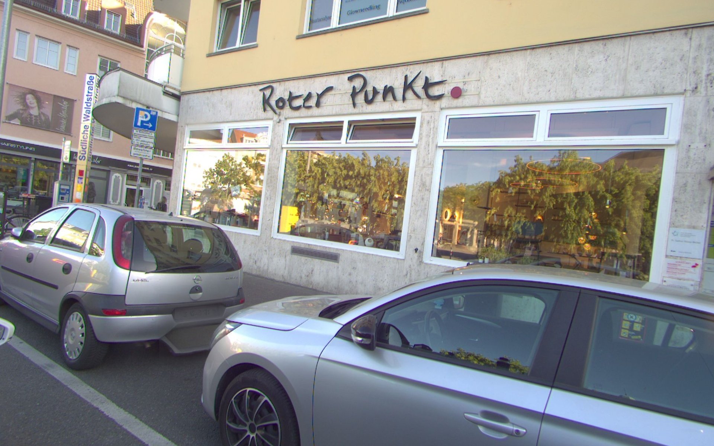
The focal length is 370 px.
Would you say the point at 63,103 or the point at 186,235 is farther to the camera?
the point at 63,103

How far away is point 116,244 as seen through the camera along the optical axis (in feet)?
10.4

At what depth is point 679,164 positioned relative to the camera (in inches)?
187

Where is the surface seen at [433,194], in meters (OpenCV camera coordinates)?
(1.31, -0.65, 6.41)

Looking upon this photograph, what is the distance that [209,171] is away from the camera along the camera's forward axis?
10.9m

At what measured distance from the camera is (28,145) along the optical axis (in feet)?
69.6

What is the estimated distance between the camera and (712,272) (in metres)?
5.17

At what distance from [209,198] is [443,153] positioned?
7464 mm

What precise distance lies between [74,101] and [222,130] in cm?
1991

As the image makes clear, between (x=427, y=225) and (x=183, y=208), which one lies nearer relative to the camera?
(x=427, y=225)

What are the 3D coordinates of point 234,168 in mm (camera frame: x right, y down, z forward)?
(-3923, -1971, 11594)

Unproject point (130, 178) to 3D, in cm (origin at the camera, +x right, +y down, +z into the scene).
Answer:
(-1609, -367, 2587)

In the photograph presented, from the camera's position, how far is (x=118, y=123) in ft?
37.6

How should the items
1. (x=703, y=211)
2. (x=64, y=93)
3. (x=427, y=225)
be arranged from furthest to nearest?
(x=64, y=93) → (x=427, y=225) → (x=703, y=211)

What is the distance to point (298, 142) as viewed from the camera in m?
8.52

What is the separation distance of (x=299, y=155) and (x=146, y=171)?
21028 millimetres

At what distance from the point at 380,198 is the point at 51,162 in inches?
863

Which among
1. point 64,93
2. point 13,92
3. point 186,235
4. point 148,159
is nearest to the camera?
point 186,235

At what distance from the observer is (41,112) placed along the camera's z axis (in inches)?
848

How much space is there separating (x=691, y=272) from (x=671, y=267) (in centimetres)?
20

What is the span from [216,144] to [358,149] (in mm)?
4296

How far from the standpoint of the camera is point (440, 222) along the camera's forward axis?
6675mm

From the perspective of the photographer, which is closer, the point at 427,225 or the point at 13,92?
the point at 427,225
